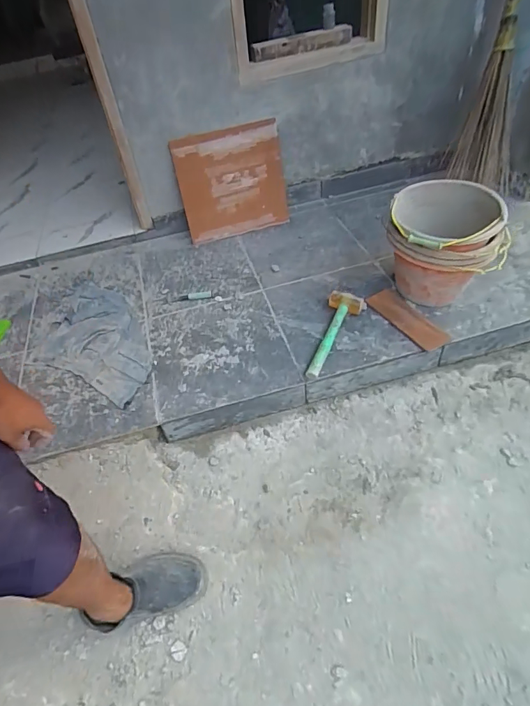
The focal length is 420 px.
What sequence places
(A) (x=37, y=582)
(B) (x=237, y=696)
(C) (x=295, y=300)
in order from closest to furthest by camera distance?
(A) (x=37, y=582), (B) (x=237, y=696), (C) (x=295, y=300)

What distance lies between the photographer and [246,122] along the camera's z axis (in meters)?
1.42

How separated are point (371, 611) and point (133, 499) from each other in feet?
1.86

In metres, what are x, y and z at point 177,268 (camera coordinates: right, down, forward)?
(-0.339, -0.329, 1.519)

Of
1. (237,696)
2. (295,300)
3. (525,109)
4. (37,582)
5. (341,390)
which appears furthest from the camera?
(525,109)

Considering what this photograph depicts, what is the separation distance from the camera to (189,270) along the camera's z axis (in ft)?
4.94

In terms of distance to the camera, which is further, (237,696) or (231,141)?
(231,141)

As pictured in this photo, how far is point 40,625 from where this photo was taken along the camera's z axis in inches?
36.31

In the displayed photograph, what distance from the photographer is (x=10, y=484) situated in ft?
1.82

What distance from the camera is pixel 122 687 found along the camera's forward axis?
0.88 metres

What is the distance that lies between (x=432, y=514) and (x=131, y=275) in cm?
119.7

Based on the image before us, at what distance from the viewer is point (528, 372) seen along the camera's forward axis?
1.29 meters

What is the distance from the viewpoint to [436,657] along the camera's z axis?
92.1 centimetres

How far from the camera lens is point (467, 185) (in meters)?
1.22

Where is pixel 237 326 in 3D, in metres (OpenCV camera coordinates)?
(-0.095, -0.096, 1.309)

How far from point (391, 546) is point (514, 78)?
5.163 ft

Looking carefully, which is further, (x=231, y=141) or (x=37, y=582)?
(x=231, y=141)

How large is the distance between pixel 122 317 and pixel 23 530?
36.31 inches

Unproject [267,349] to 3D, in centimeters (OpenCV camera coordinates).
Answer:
(0.0, -2.4, 124.8)

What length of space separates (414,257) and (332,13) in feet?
3.02

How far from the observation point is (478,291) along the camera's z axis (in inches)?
53.09

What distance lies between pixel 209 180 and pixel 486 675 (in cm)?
151.4

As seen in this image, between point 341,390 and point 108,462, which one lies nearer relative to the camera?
point 108,462
